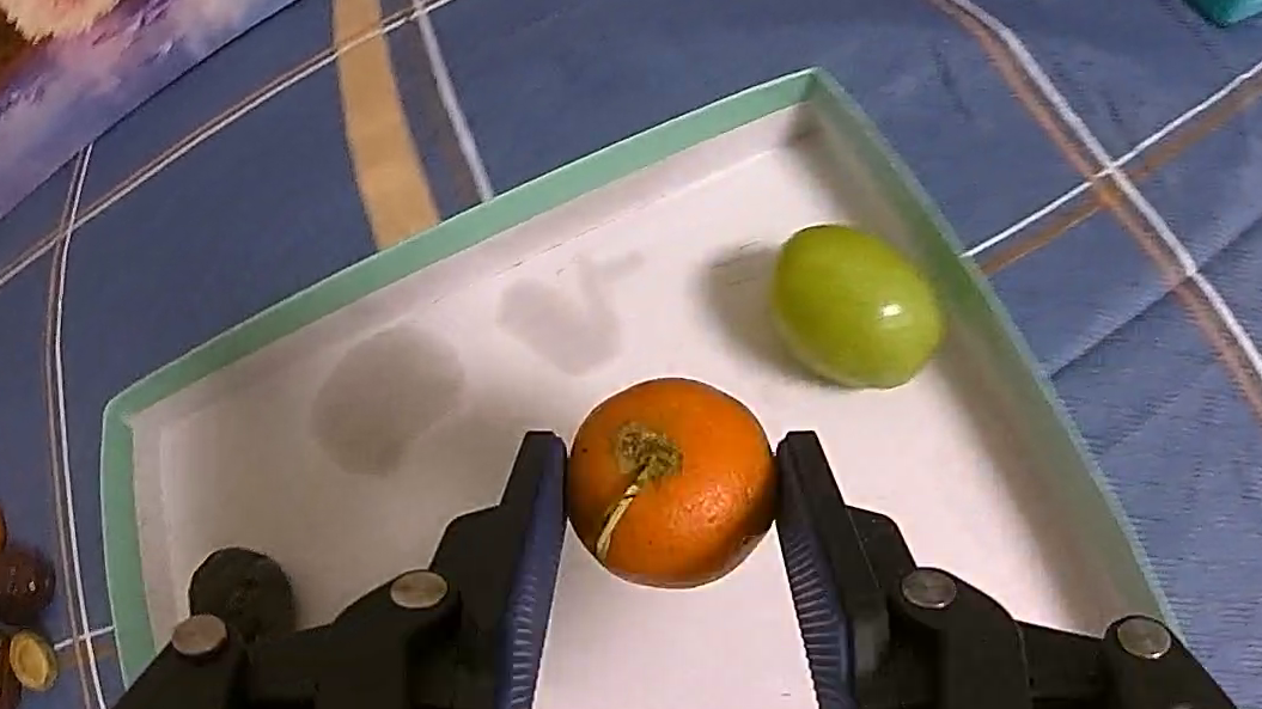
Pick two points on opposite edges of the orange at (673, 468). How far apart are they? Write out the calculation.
Actual size ≈ 3.5 cm
Opposite edges: (667, 590), (678, 378)
Size in the image = √((678 − 667)² + (590 − 378)²) = 212 px
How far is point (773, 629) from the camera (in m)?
0.178
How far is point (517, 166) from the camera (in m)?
0.264
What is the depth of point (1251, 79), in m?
0.228
